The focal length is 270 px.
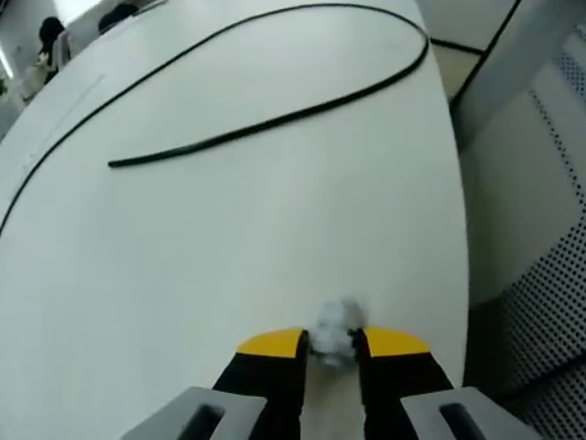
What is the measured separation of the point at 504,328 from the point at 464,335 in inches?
1.14

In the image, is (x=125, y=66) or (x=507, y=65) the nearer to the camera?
(x=507, y=65)

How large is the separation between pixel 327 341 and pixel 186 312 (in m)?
0.08

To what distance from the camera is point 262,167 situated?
0.610ft

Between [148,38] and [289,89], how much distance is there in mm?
481

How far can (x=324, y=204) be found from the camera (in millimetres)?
164

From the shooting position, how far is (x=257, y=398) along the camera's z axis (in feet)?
0.20

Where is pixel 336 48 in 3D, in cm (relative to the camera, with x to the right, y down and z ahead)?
(4.5, -20.3, 27.1)

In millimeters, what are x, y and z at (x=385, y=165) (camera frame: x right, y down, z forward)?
(63, -37, 173)

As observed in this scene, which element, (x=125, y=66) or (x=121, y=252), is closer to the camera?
(x=121, y=252)

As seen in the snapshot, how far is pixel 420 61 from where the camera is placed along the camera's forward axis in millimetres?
241

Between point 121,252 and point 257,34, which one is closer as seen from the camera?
point 121,252

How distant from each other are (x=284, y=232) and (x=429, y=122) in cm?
14.8

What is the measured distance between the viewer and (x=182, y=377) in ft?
0.40

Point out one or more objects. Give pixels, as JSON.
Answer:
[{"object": "small whitish cable gland", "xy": [336, 318]}]

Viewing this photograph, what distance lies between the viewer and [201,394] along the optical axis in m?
0.06

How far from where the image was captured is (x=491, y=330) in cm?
11.5

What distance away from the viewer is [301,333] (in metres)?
0.11
